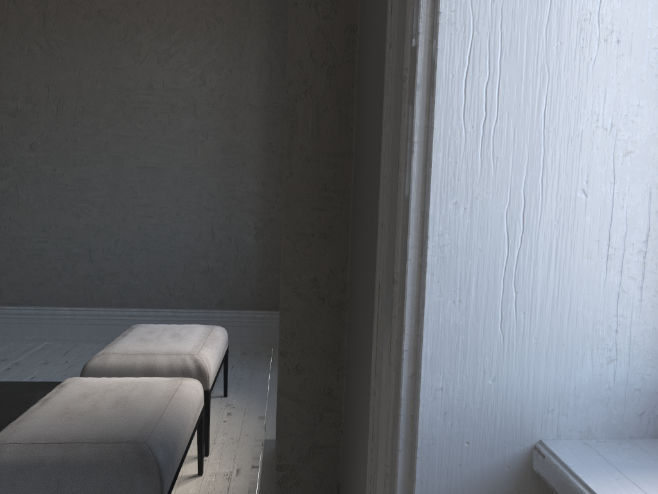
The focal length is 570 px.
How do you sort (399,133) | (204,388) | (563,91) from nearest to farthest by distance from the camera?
(563,91) → (399,133) → (204,388)

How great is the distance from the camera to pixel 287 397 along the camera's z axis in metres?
1.66

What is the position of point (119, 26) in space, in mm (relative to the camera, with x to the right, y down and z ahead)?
(-1795, -1695, 4371)

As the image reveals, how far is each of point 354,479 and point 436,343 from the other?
0.80m

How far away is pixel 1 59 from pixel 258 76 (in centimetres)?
192

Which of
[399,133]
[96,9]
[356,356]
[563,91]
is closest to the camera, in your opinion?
[563,91]

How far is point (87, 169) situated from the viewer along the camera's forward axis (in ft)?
14.6

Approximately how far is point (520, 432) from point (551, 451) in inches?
1.8

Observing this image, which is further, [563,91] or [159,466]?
[159,466]

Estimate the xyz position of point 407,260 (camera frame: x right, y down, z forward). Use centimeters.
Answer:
(7, 2, 75)

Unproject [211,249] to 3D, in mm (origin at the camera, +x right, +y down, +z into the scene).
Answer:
(-1150, 23, 4592)

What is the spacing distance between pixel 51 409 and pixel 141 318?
270 cm

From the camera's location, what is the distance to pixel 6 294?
4.45m

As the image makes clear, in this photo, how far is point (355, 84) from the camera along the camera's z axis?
161cm

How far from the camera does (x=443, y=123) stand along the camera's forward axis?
73cm

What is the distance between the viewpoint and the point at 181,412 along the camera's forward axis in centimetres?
205

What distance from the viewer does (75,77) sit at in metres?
4.37

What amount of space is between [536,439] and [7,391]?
8.53 feet

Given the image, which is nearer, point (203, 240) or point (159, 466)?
point (159, 466)

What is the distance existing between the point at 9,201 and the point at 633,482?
4.81 metres

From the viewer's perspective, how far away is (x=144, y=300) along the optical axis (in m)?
4.57

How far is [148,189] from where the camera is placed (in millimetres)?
4501

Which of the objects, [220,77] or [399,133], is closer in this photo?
[399,133]
